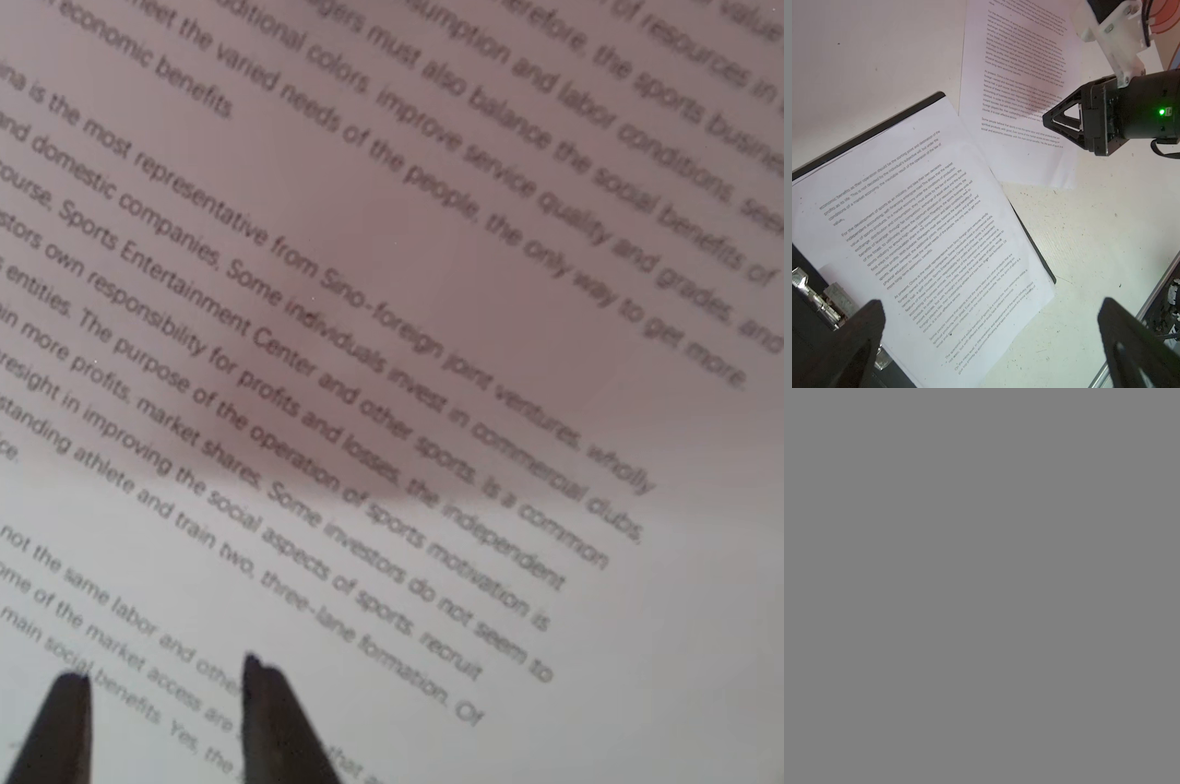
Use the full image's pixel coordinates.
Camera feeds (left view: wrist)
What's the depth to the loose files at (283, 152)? 0.109 m
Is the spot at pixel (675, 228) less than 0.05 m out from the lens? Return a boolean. false
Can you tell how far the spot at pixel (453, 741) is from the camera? 0.139 m
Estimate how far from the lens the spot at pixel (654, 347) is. 0.126 m
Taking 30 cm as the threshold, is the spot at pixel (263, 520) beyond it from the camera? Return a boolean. false
